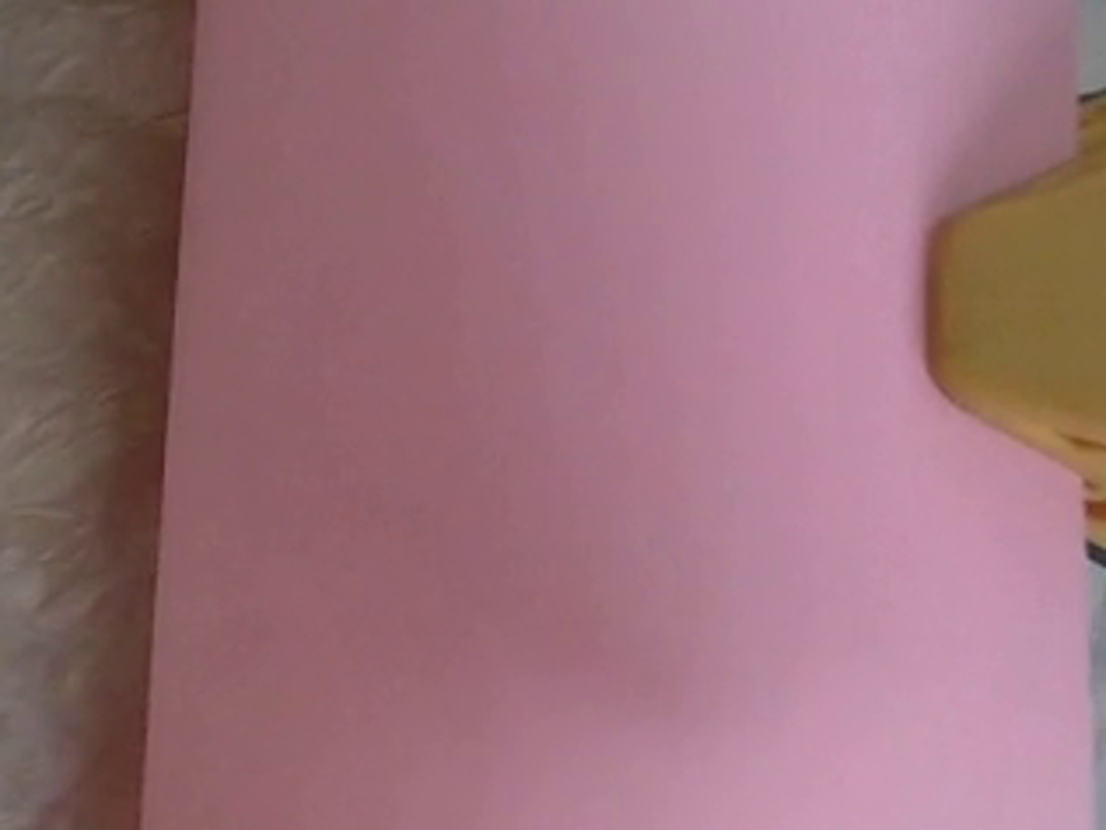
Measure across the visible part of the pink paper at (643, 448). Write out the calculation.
Actual size ≈ 7.4 cm
Edge pixels: (173, 448), (1016, 448)
Apparent size = 1016 - 173 = 843 px
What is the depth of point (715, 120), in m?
0.11
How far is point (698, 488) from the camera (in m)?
0.11
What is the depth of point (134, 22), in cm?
13.4
